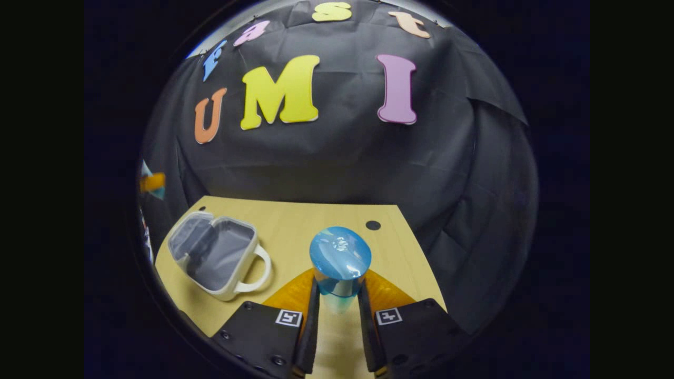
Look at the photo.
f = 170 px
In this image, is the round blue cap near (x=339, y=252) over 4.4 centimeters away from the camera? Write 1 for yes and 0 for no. 1
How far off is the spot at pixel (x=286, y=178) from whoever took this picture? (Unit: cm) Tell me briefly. Looking through the camera, the spot at pixel (x=286, y=178) is about 71.4 centimeters away.
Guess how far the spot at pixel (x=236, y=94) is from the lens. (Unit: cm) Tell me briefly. The spot at pixel (x=236, y=94) lies at roughly 49.7 centimeters from the camera.
